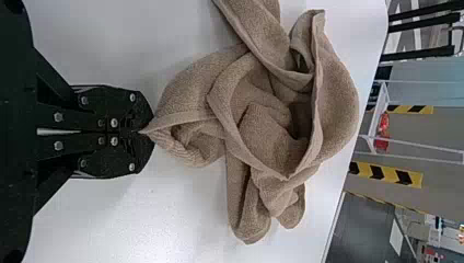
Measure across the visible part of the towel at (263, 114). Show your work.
Physical span: about 17.7 cm
Edges: (183, 71), (333, 153)
Span in pixels = sqrt((333 - 183)^2 + (153 - 71)^2) = 171 px
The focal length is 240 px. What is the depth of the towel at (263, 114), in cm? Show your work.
Depth = focal length * physical span / span in pixels = 240 * 17.7 / 171 = 24.8 cm
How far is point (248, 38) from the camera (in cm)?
24.7
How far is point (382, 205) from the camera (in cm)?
455.6
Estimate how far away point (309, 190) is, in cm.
43.7
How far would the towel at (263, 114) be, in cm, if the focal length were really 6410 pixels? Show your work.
Depth = focal length * physical span / span in pixels = 6410 * 17.7 / 171 = 663.5 cm
